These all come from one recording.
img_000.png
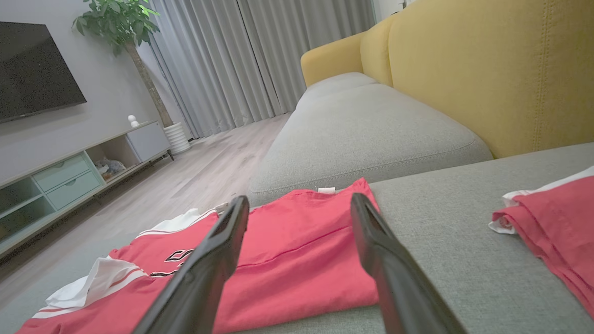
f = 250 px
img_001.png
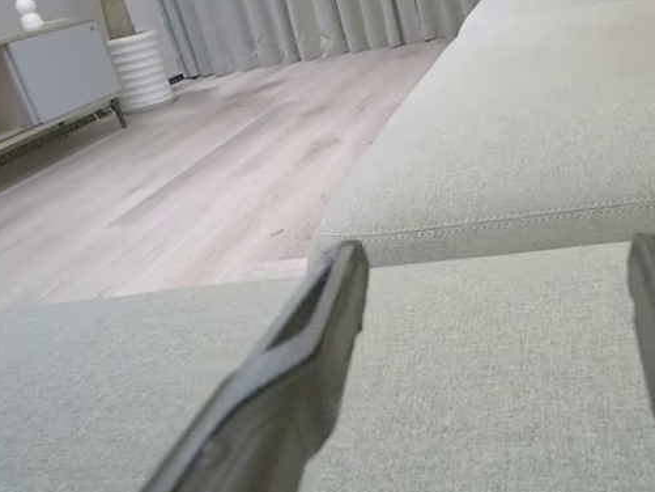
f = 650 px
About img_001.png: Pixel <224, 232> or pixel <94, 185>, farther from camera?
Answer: pixel <94, 185>
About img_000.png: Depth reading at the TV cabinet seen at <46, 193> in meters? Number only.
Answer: 1.66
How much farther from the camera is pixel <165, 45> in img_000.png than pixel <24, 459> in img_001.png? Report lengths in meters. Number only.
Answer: 3.19
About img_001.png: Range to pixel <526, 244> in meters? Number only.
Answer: 0.55
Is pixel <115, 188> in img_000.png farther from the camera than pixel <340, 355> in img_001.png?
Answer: Yes.
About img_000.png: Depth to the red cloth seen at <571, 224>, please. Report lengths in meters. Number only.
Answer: 0.17
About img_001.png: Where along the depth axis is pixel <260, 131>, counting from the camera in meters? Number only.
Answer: 2.52
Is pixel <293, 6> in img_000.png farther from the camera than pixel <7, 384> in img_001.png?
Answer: Yes.
